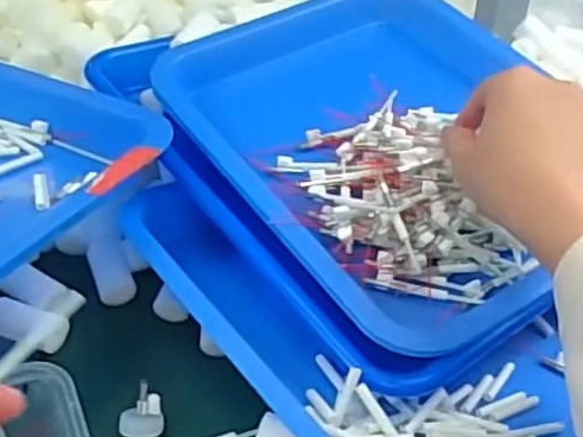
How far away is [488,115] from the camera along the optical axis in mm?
348

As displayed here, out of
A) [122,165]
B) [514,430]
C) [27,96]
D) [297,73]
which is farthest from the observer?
[297,73]

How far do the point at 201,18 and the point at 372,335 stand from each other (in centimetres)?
28.9

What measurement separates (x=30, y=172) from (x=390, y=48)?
10.92 inches

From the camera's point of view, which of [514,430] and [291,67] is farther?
[291,67]

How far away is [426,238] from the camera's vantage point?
0.39 metres

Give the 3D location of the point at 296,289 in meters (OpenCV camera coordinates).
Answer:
(0.003, 0.036, 0.383)

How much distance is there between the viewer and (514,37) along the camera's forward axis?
563mm

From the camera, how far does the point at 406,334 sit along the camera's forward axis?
0.36 meters

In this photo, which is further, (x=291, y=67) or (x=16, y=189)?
(x=291, y=67)

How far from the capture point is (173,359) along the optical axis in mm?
418

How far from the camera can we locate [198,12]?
54.6 centimetres

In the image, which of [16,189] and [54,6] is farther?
[54,6]

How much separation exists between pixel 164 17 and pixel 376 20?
0.16 metres

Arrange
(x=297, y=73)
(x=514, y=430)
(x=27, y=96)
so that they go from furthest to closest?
1. (x=297, y=73)
2. (x=27, y=96)
3. (x=514, y=430)

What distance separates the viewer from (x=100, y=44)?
1.799 ft

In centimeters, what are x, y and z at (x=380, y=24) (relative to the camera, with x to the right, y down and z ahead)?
(6.7, -14.6, 55.5)

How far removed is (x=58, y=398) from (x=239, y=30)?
296 mm

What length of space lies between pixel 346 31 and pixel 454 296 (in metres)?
0.25

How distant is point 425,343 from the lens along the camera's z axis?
35.7 cm

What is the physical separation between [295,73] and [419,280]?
22.6cm

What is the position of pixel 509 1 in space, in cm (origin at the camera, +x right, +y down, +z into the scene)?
(16.6, -16.5, 55.8)

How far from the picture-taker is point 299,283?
1.261ft
